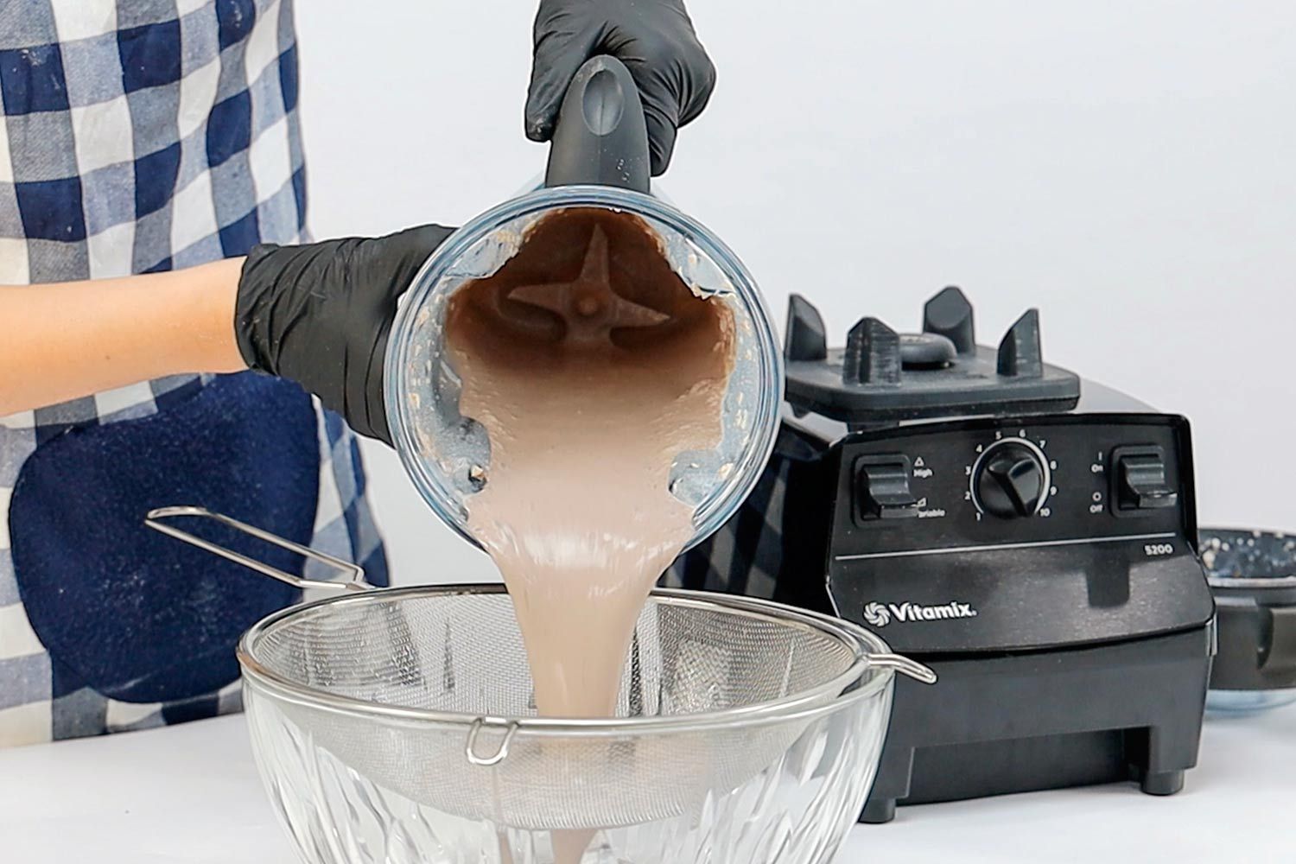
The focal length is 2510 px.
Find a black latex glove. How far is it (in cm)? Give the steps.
Position in the image: (331, 316)
Endpoints: (289, 378), (411, 228)
Size in the image = √((411 − 289)² + (378 − 228)²) = 193 px
Physical size ≈ 8.3 cm
Distance from the camera = focal length × physical size ÷ size in the image = 2510 × 8.3 ÷ 193 = 107.9 cm
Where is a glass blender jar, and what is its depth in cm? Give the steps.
Position in the image: (500, 232)
Endpoints: (435, 508), (663, 201)
Size in the image = √((663 − 435)² + (508 − 201)²) = 382 px
Physical size ≈ 15.5 cm
Distance from the camera = focal length × physical size ÷ size in the image = 2510 × 15.5 ÷ 382 = 101.8 cm
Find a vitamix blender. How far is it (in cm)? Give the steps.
Position in the image: (987, 553)
Endpoints: (790, 313), (1182, 783)
Size in the image = √((1182 − 790)² + (783 − 313)²) = 612 px
Physical size ≈ 28.0 cm
Distance from the camera = focal length × physical size ÷ size in the image = 2510 × 28.0 ÷ 612 = 114.8 cm
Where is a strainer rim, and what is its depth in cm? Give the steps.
Position in the image: (594, 723)
Endpoints: (241, 666), (894, 671)
Size in the image = √((894 − 241)² + (671 − 666)²) = 653 px
Physical size ≈ 24.5 cm
Distance from the camera = focal length × physical size ÷ size in the image = 2510 × 24.5 ÷ 653 = 94.2 cm
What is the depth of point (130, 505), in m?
1.275
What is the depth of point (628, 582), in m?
1.041
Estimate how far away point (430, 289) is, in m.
1.007
